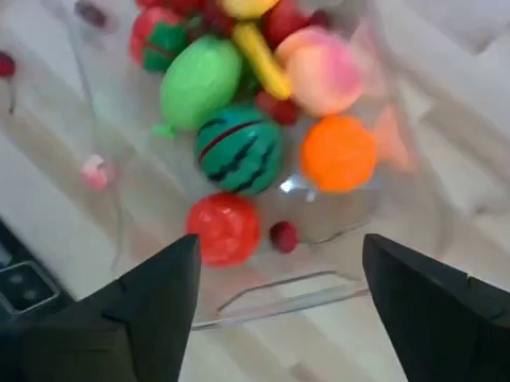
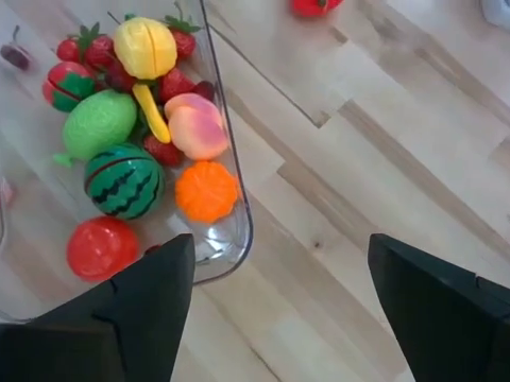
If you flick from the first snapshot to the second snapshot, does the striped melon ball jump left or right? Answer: Left
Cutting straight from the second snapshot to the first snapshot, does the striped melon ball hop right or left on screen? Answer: Right
